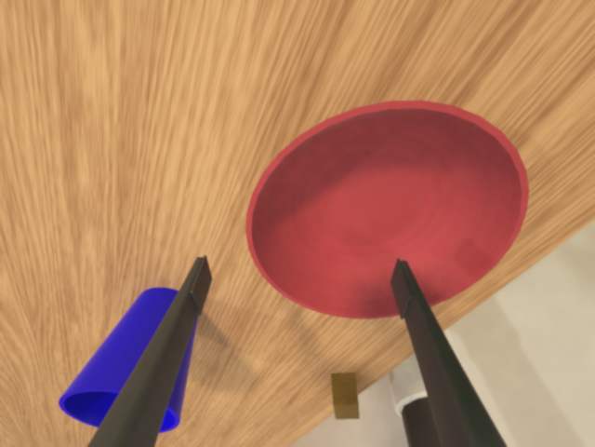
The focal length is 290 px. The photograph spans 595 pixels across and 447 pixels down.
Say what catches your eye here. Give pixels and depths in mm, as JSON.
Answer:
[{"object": "block", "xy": [345, 396], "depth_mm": 304}, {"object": "bowl", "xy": [386, 207], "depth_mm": 182}, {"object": "cup", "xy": [123, 360], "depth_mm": 183}]

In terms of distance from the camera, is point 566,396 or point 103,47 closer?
point 103,47

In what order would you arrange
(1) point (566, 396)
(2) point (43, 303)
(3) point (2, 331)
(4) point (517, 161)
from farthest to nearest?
(1) point (566, 396)
(3) point (2, 331)
(2) point (43, 303)
(4) point (517, 161)

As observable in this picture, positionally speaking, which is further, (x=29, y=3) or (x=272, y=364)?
(x=272, y=364)

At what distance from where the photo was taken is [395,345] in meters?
0.288

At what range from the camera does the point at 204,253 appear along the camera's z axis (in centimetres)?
21.6

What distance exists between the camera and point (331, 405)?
0.379 meters

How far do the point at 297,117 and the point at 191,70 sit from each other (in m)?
0.056

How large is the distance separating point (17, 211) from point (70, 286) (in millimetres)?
76

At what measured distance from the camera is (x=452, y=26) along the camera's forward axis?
0.420 ft

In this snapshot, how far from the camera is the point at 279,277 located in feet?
0.591

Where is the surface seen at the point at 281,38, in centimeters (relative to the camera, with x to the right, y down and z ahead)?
(-0.7, -8.4, 13.2)

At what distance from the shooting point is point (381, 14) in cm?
12.6

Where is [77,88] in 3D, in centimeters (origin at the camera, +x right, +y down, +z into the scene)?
(-11.1, -6.8, 14.7)

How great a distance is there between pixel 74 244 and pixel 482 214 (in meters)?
0.271

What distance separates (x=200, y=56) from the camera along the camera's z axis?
0.137 m

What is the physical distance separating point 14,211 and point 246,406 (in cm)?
33.8

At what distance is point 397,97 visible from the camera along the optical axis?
5.76 inches
